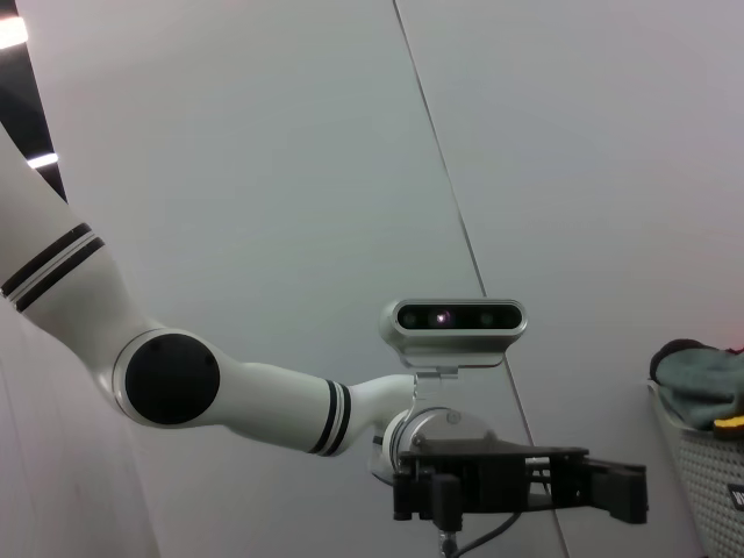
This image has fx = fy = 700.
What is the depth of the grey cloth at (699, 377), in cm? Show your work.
True span ≈ 7.0 cm
Endpoints: (699, 348), (699, 428)
Apparent span = 428 − 348 = 80 px
Distance = focal length × true span ÷ apparent span = 700 × 7.0 ÷ 80 = 61.2 cm
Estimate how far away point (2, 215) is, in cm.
43.4
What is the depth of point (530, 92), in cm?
76.5
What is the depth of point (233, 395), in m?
0.466
